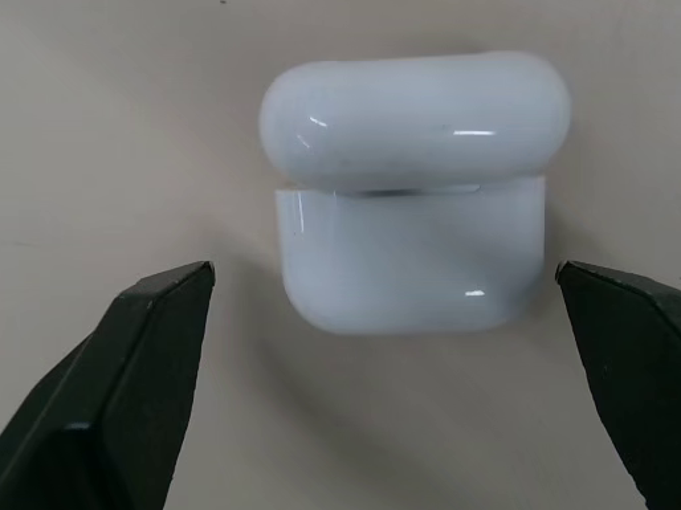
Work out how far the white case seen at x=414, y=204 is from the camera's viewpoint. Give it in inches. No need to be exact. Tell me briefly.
Approximately 4 inches.
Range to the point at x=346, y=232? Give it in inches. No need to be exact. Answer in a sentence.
That's 4 inches.
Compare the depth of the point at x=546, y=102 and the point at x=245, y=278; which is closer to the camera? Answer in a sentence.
The point at x=546, y=102 is nearer.
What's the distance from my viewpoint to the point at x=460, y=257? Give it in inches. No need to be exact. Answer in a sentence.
It's about 4 inches away.
